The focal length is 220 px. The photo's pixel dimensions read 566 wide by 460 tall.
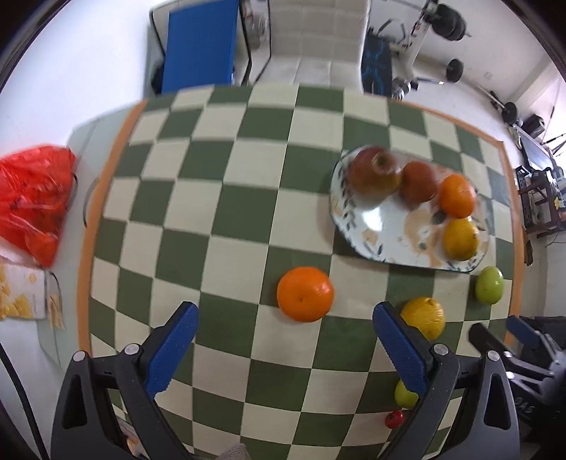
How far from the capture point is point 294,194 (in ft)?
0.907

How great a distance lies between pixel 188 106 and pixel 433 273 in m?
0.487

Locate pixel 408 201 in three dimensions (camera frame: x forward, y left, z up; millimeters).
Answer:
(258, -168, 53)

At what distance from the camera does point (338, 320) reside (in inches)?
9.79

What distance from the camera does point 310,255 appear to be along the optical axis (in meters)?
0.263

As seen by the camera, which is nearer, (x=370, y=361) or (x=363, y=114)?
(x=370, y=361)

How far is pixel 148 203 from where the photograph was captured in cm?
28.6

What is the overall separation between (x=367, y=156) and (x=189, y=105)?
32.1cm

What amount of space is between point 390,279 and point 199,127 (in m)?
0.366

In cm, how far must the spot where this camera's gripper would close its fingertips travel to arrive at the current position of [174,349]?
7.2

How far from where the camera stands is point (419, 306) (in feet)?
0.674

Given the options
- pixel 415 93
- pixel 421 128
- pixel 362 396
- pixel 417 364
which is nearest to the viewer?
pixel 417 364

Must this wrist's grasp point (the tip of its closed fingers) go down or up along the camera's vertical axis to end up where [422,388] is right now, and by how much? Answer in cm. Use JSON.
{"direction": "down", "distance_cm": 2.0}

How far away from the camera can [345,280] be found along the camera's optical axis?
0.256 m

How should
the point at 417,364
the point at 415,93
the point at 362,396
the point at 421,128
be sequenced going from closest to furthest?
the point at 417,364
the point at 362,396
the point at 421,128
the point at 415,93

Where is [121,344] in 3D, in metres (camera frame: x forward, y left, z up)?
(0.251, 0.269, -0.171)

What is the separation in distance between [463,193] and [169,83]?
963 millimetres

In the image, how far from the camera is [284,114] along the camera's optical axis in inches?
11.77

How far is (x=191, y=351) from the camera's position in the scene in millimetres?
248

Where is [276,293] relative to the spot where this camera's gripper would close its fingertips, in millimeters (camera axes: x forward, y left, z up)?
(127, 10, -29)

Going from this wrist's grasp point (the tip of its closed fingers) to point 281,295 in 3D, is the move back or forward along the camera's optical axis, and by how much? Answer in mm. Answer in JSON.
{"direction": "forward", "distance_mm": 89}

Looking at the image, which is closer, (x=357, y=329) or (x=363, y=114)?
(x=357, y=329)

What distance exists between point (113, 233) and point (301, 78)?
2.642 ft

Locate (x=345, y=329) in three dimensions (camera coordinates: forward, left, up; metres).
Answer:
(0.246, -0.075, -0.110)

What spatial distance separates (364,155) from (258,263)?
180 mm

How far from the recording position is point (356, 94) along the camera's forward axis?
30.2cm

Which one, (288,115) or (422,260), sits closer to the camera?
(422,260)
